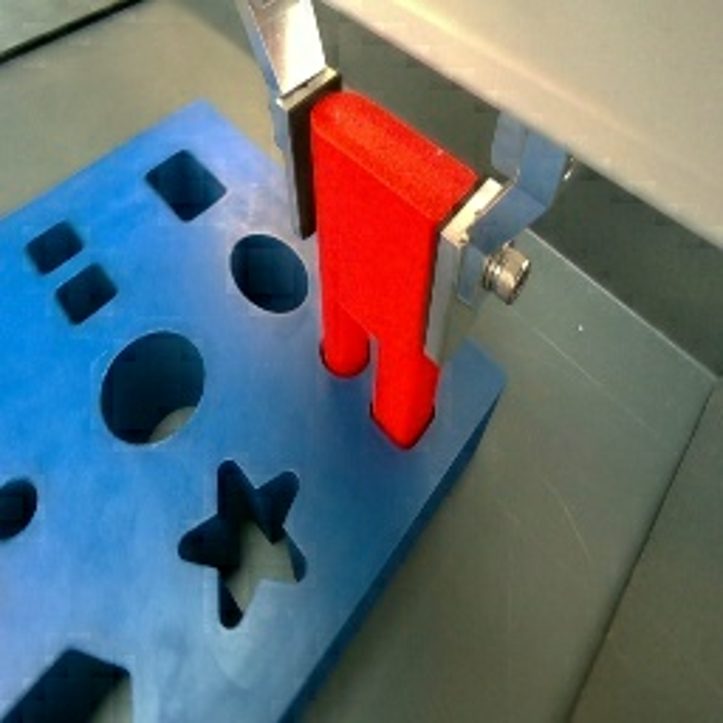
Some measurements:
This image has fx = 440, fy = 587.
Operator: What's the straight distance from the point at (264, 605) over to the point at (614, 540)?
A: 0.04 m
B: 0.17 m
C: 0.08 m
Robot: B
Operator: Let me know the depth of the point at (264, 605).
A: 0.03 m
B: 0.07 m
C: 0.15 m
D: 0.31 m
Robot: C
Operator: The point at (467, 238) and the point at (614, 540): which is further from the camera?
A: the point at (467, 238)
B: the point at (614, 540)
Robot: B
Operator: Along the camera's optical axis, how much farther is the point at (687, 422) than the point at (450, 653)?
A: 0.06 m
B: 0.02 m
C: 0.03 m
D: 0.11 m
Robot: A
Operator: What's the z-distance of the point at (470, 230) from the camera?
A: 0.02 m
B: 0.05 m
C: 0.10 m
D: 0.23 m
Robot: C
Operator: Need depth of the point at (698, 625) from the camera.
A: 0.11 m
B: 0.18 m
C: 0.07 m
Robot: B
Operator: Give an estimate of the distance between the point at (450, 653) and the point at (467, 238).
A: 0.04 m
B: 0.15 m
C: 0.27 m
D: 0.08 m
Robot: B
Operator: Work out how far the point at (470, 230) is from the point at (698, 625).
A: 0.17 m
B: 0.31 m
Robot: A
